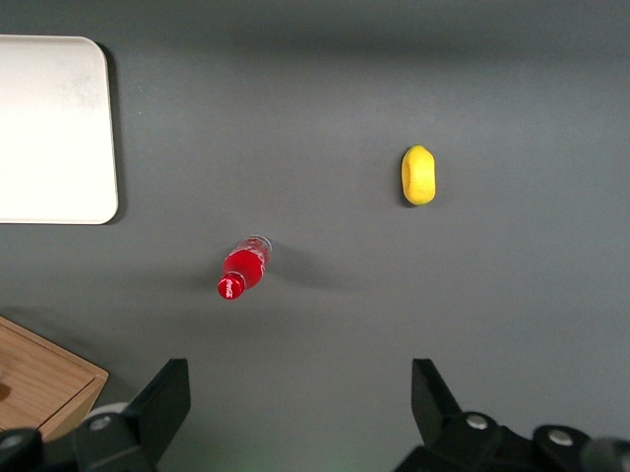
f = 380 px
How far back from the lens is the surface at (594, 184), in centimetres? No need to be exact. 60
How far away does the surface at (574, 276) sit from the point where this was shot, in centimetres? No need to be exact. 63
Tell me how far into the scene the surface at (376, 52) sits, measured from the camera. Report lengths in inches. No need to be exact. 22
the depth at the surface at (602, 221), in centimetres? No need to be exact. 61
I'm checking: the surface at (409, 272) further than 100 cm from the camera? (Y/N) N
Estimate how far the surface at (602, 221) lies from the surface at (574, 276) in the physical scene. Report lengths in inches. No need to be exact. 4
